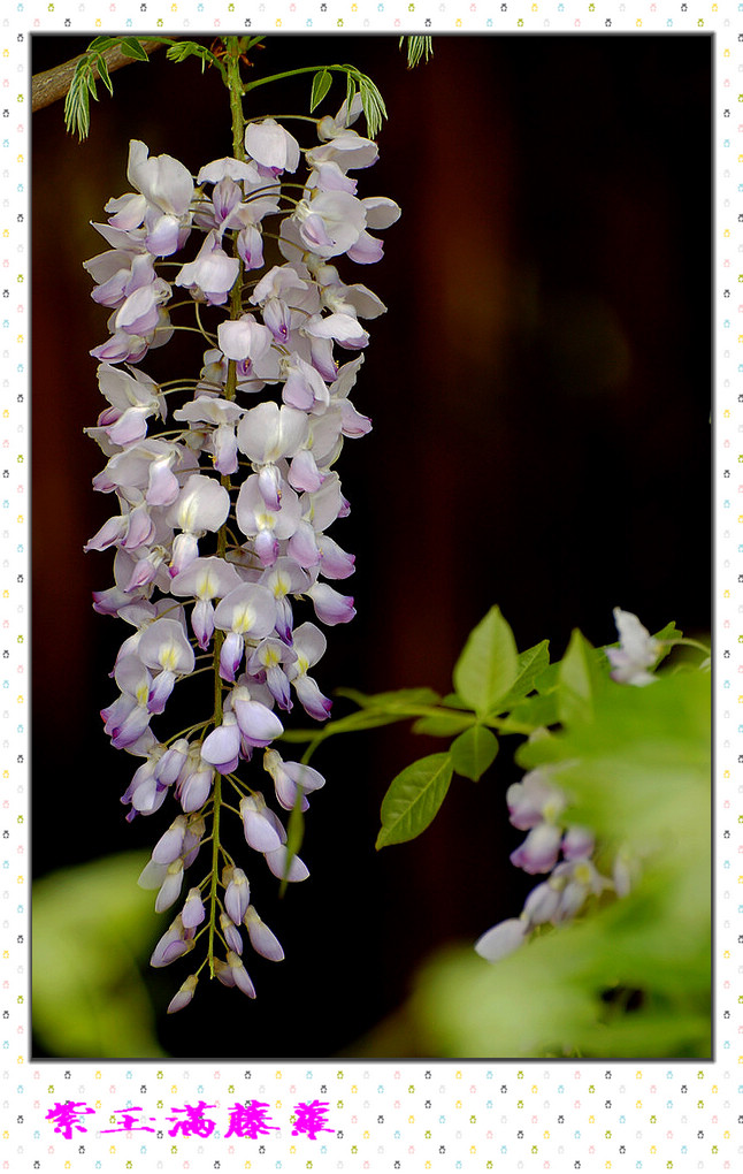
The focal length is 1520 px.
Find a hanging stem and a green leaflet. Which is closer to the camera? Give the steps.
Hanging stem: pixel (229, 396), depth ≈ 56.0 cm
Green leaflet: pixel (488, 663), depth ≈ 42.4 cm
Compare the depths: 42.4 < 56.0
Closer to the camera: green leaflet
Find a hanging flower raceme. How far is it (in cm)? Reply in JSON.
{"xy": [227, 505], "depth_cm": 53.6}
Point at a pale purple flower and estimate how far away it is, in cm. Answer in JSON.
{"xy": [633, 650], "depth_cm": 42.5}
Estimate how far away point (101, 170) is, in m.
0.663
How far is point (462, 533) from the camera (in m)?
0.748
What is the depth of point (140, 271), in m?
0.550
